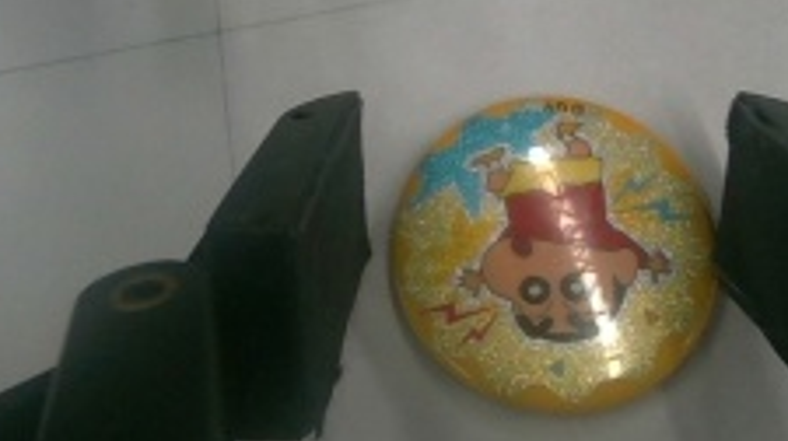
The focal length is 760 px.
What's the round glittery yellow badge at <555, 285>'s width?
4.1 cm

